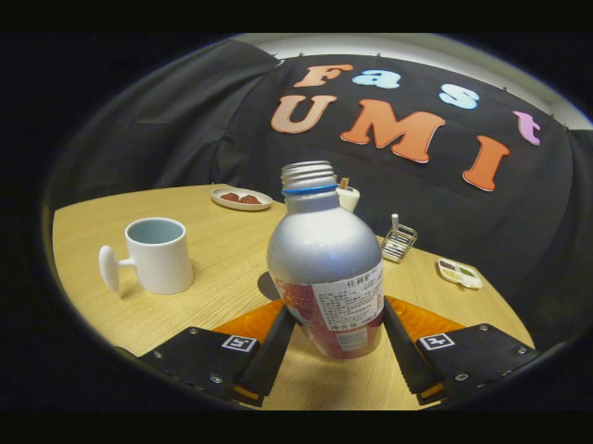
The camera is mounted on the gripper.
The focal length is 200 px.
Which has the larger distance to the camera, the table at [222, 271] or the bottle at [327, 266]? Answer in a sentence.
As for the table at [222, 271] and the bottle at [327, 266], the farther away is the table.

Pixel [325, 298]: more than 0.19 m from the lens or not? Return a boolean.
false

